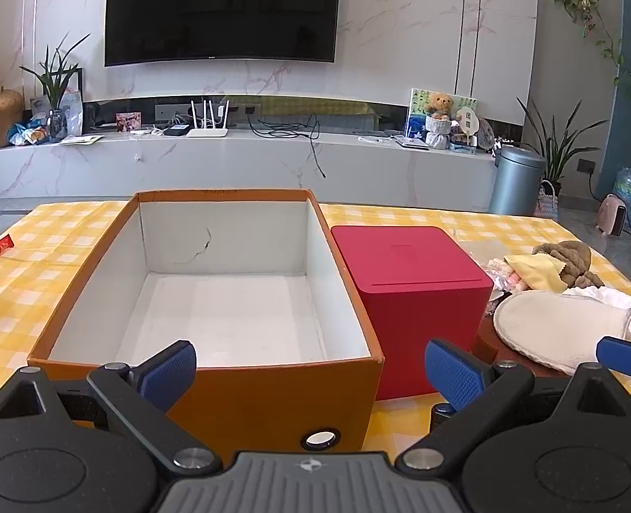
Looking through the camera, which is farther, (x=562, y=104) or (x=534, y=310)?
(x=562, y=104)

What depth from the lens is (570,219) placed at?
2047 mm

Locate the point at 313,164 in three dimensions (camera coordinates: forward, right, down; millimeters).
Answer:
(1807, -11, -430)

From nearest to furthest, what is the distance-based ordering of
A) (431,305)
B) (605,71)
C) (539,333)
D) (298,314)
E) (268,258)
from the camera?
(431,305) < (539,333) < (298,314) < (268,258) < (605,71)

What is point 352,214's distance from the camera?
69.5 cm

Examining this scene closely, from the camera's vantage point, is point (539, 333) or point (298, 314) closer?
point (539, 333)

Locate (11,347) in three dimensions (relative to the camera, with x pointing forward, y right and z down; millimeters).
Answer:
(316, -322, 98)

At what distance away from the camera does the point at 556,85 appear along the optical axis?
1894mm

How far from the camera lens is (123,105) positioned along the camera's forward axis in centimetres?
184.3

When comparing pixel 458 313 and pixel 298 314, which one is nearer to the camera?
pixel 458 313

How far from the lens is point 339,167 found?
1.82 metres

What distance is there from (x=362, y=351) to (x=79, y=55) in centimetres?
227.8

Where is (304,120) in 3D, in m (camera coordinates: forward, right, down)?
(1.955, -0.057, -0.702)

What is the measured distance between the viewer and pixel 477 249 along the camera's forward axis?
23.19 inches

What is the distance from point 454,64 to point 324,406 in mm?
2094

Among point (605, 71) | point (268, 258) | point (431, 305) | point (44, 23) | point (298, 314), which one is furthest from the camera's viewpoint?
point (605, 71)

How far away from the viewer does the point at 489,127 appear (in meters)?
1.97

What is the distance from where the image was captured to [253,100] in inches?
74.37

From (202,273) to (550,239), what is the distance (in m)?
0.65

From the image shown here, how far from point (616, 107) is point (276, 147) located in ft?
7.42

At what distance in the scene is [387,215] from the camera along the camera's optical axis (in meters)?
0.71

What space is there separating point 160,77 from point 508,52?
1903 mm

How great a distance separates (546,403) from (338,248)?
24.7 centimetres
